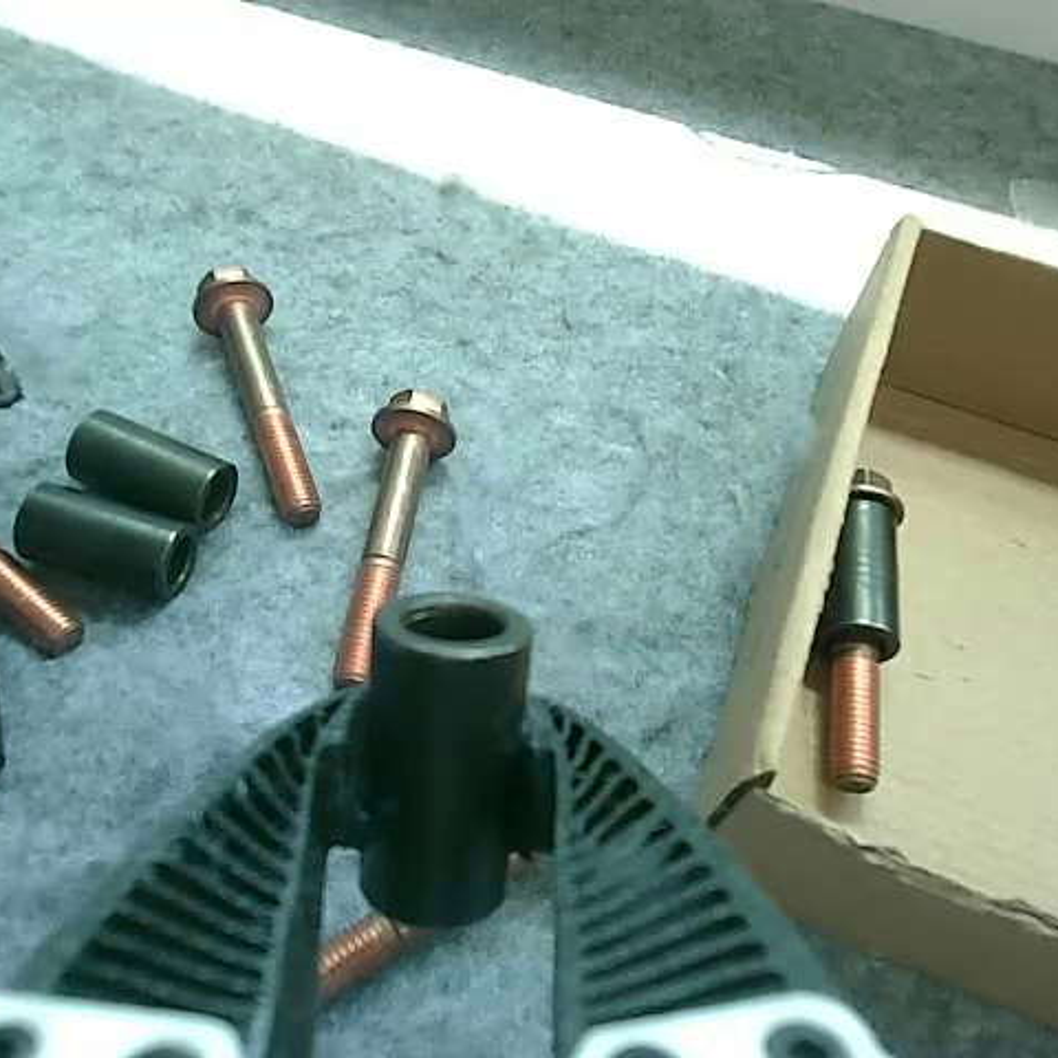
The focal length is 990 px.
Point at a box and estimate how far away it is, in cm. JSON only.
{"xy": [1006, 860], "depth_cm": 20.0}
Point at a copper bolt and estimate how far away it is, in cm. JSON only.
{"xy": [232, 298], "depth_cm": 25.5}
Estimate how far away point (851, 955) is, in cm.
18.8
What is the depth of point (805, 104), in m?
0.353
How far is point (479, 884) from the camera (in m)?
0.121
